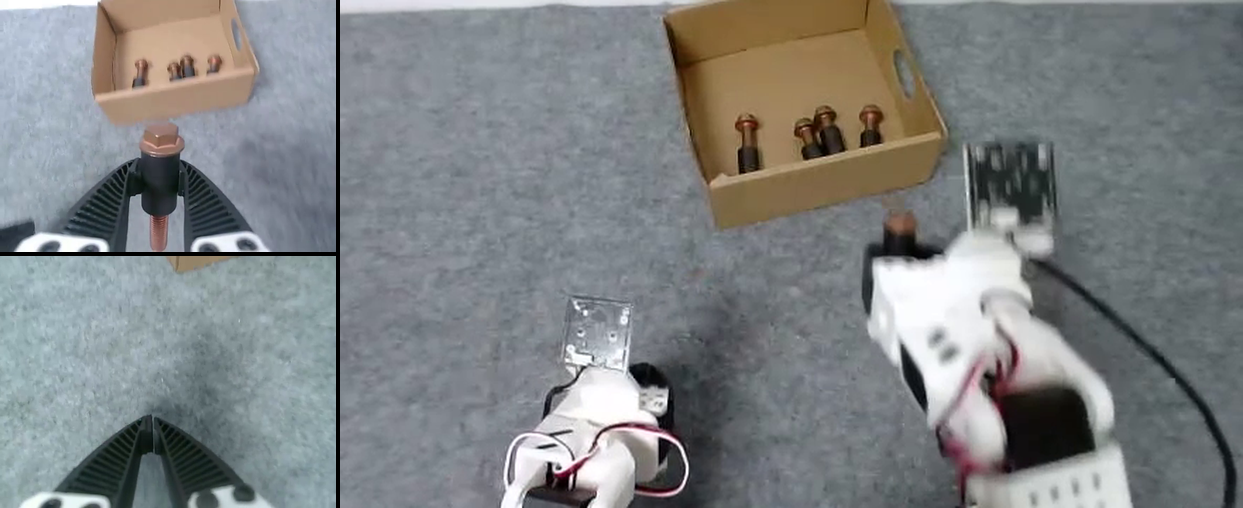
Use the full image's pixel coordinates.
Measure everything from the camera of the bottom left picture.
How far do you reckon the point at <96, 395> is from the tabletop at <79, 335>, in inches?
Roughly 2.0 in in a straight line.
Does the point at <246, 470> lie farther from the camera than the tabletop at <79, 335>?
No
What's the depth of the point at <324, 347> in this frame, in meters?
The depth is 0.191 m.
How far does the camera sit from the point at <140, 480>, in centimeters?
I'd say 15.0 cm.
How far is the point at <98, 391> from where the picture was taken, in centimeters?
Close to 16.8 cm.
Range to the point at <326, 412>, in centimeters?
Estimated at 17.3 cm.
